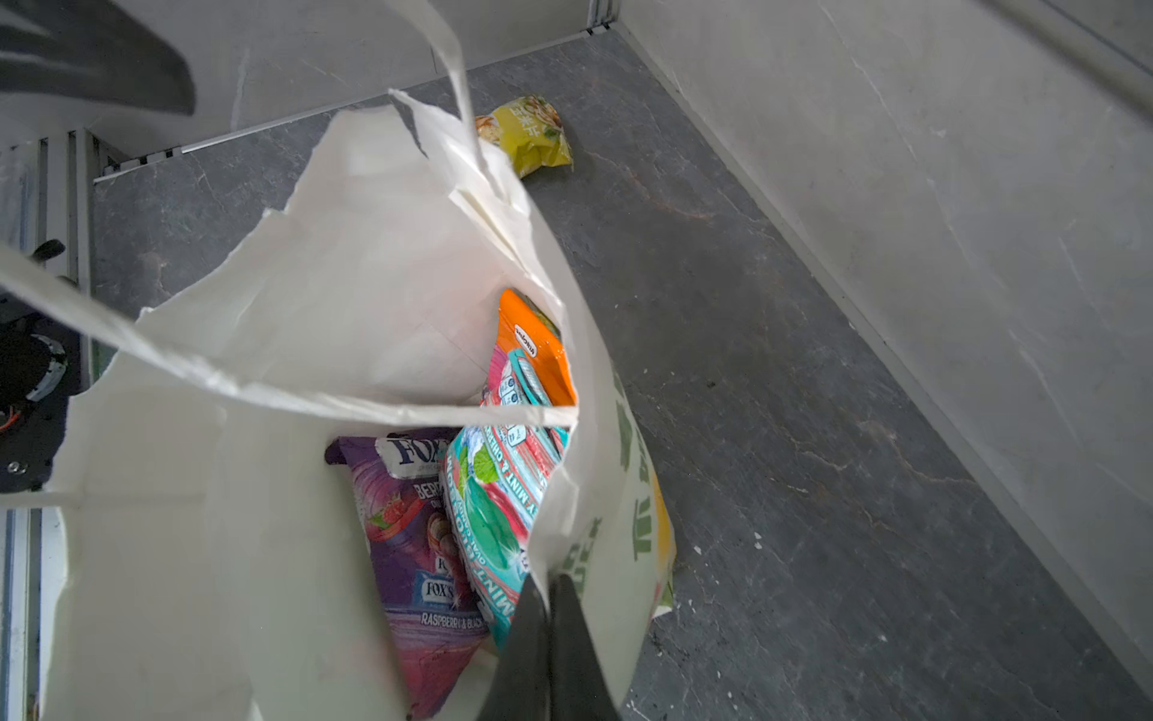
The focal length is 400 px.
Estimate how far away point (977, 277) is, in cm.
33.1
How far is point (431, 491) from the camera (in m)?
0.250
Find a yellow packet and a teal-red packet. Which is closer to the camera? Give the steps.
Yellow packet: pixel (531, 133), depth ≈ 43.0 cm
Teal-red packet: pixel (492, 499), depth ≈ 20.6 cm
Depths: 20.6 < 43.0
Closer to the camera: teal-red packet
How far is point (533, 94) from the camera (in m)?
0.537
